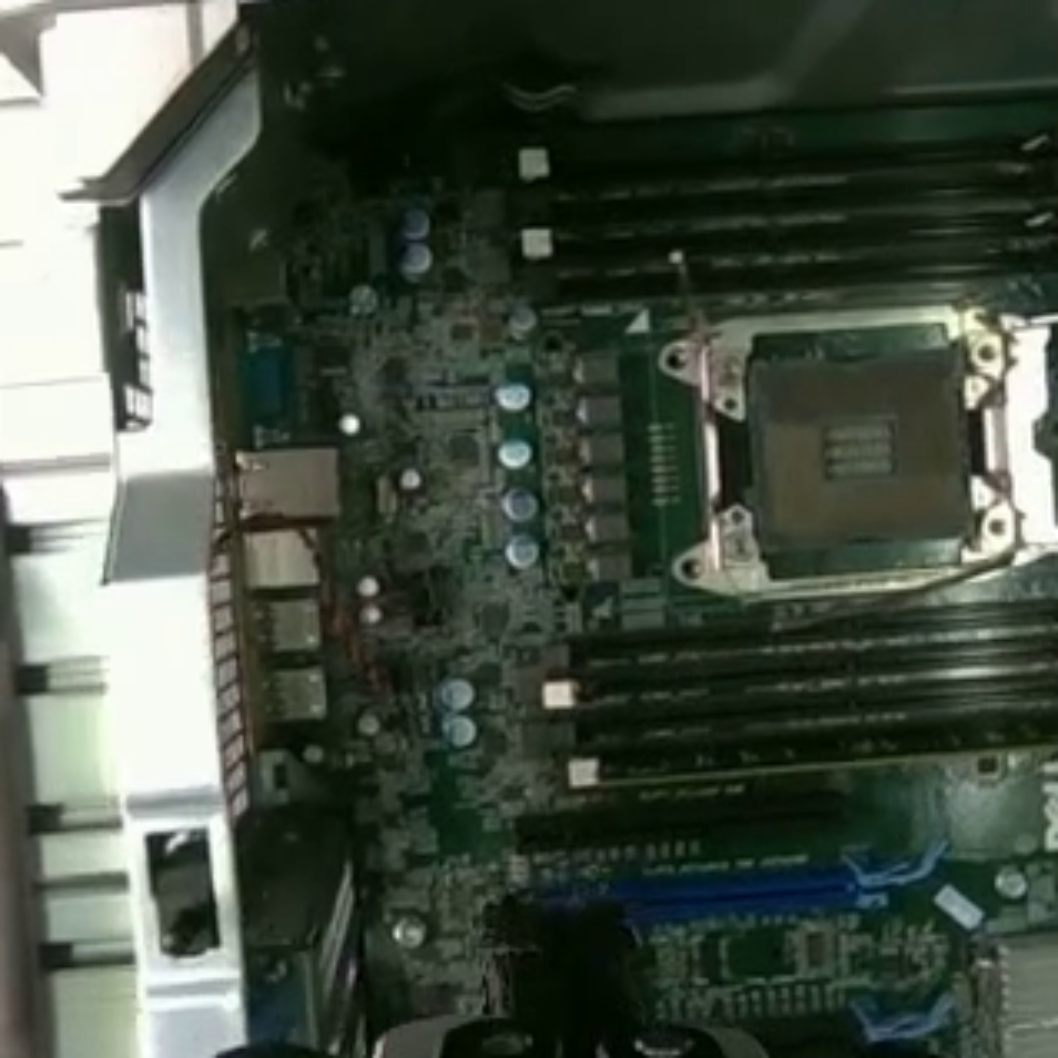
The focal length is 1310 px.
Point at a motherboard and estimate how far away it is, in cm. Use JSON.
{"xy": [803, 540], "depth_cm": 35.0}
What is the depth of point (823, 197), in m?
0.348
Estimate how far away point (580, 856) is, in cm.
35.3
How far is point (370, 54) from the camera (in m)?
0.287
